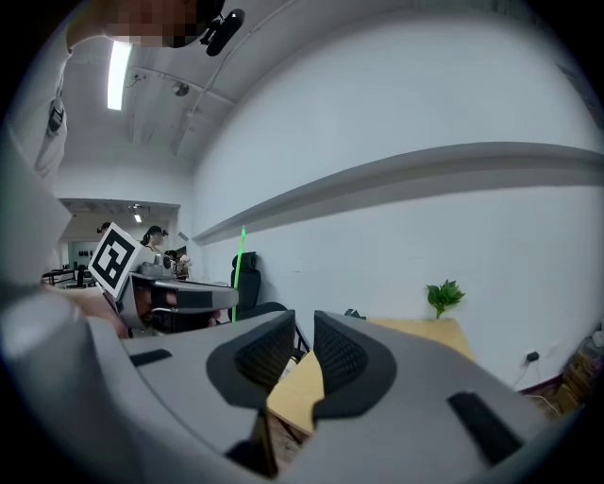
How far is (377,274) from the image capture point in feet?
2.276

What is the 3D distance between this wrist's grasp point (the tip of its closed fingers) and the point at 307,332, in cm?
106.5

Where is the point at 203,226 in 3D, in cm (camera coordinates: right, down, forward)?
(-148.7, -21.3, 184.1)

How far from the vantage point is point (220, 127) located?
1.703 m

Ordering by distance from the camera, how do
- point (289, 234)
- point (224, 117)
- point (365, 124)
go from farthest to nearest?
point (224, 117) > point (289, 234) > point (365, 124)

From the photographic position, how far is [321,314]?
10.0 centimetres

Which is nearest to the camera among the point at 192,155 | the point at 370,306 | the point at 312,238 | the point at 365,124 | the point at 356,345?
the point at 356,345

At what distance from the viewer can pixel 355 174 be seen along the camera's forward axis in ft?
2.189

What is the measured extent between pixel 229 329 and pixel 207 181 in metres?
2.451

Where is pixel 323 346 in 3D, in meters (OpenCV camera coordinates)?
(0.014, 0.079, 0.091)

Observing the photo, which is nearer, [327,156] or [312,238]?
[327,156]

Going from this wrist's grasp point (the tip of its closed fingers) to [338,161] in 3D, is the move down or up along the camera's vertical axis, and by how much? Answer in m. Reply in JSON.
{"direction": "up", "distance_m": 0.448}

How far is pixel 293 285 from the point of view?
1.033 meters

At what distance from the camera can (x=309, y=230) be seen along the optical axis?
37.12 inches

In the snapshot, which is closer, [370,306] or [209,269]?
[370,306]

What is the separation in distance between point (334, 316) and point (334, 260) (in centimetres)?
76.1

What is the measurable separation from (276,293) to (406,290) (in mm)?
946

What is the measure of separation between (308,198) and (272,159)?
15.34 inches

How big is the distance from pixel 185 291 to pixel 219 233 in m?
2.004

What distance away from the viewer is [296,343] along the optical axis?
993 millimetres

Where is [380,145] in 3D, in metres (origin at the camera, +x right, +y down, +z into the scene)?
(0.341, -0.426, 0.519)

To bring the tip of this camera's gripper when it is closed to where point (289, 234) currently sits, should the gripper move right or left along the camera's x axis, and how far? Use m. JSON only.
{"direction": "left", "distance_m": 0.103}

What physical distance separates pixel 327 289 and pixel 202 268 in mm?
2614

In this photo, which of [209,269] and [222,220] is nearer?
[222,220]

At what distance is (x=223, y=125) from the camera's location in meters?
1.637

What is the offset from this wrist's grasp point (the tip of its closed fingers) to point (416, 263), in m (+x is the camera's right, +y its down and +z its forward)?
(0.551, 0.055, 0.474)

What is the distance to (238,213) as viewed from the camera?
1189 mm
